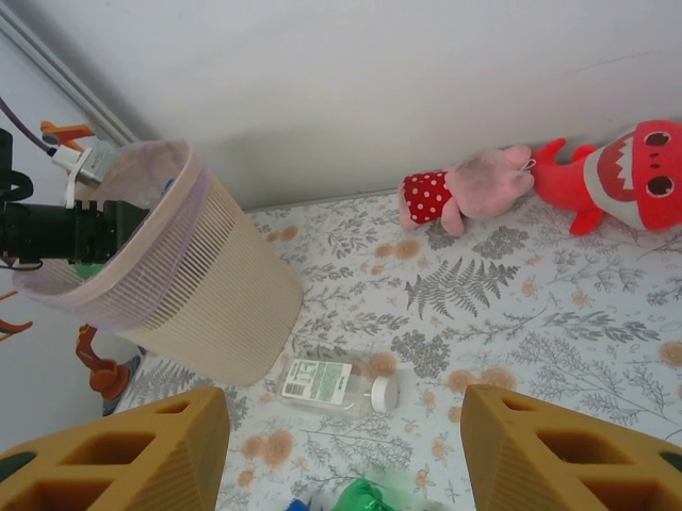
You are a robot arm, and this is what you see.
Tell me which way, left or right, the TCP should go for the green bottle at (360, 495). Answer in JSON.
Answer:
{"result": "right"}
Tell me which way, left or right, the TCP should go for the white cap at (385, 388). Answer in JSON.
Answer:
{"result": "right"}
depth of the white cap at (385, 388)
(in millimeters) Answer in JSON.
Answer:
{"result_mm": 490}
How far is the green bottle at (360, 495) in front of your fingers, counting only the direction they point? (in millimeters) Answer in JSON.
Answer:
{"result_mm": 202}
